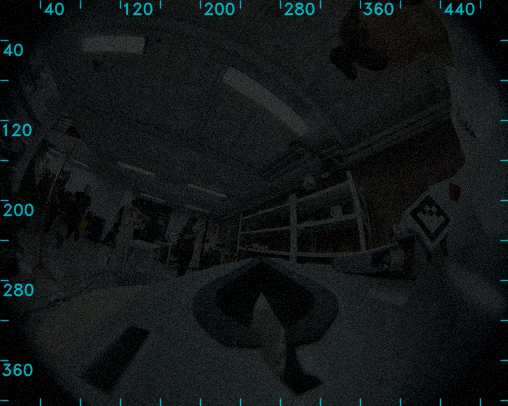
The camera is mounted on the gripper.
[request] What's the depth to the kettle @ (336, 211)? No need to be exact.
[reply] ~1.6 meters.
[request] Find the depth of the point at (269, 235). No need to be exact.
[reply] ~3.2 meters.
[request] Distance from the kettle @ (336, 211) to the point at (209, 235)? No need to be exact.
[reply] ~5.2 meters.
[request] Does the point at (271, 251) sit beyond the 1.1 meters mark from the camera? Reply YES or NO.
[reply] YES.
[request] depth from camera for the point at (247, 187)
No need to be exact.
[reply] ~4.0 meters.
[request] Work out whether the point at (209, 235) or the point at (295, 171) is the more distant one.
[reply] The point at (209, 235).
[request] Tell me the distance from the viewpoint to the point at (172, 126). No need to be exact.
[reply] ~1.8 meters.
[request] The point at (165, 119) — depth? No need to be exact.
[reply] ~1.7 meters.
